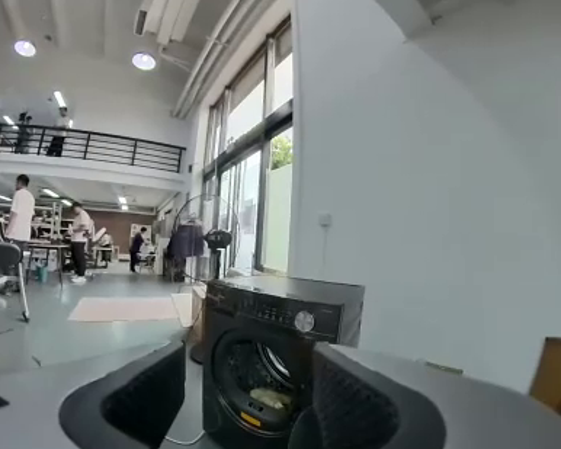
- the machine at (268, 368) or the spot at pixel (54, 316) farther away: the spot at pixel (54, 316)
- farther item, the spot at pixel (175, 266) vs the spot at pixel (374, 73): the spot at pixel (175, 266)
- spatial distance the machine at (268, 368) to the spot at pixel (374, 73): 6.4 ft
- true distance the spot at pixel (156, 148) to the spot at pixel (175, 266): 10.6 ft
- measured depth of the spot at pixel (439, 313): 3.1 ft
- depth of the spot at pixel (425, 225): 3.5 ft
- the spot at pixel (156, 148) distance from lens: 16.7 ft
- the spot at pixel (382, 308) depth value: 3.9 ft
